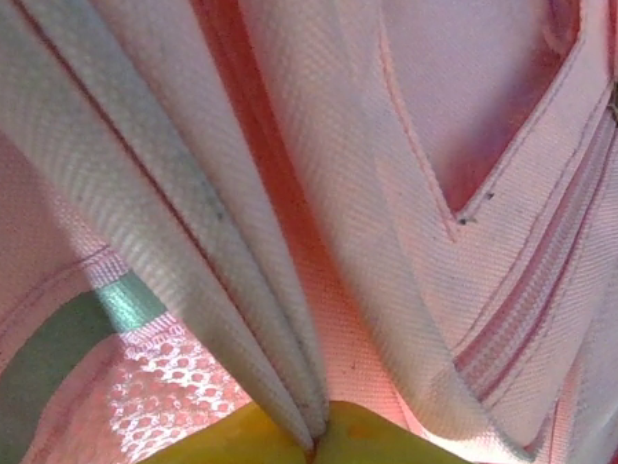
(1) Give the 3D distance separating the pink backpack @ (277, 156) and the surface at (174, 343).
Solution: distance from the pink backpack @ (277, 156) to the surface at (174, 343) is roughly 4.0 cm
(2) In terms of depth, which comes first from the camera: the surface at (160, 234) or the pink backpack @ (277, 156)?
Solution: Between the surface at (160, 234) and the pink backpack @ (277, 156), the one that comes first in depth is the surface at (160, 234).
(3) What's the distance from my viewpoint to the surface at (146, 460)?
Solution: From where the picture was taken, the surface at (146, 460) is about 6.9 cm away.
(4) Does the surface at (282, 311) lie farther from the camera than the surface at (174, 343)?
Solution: no
